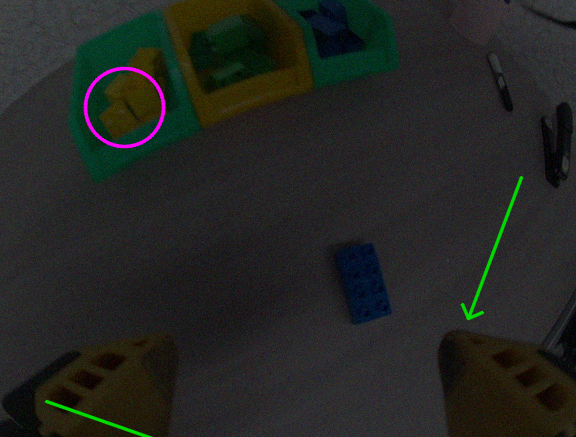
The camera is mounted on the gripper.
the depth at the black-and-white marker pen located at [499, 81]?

377mm

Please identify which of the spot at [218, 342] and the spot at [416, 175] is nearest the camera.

the spot at [218, 342]

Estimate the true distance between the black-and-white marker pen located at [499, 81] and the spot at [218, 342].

534mm

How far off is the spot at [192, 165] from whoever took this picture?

279mm

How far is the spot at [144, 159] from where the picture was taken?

277mm

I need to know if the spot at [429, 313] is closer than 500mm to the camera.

yes

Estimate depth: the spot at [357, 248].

246mm

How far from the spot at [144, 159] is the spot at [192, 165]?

56mm

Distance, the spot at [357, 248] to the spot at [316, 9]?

350mm

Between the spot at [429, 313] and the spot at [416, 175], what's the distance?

141mm

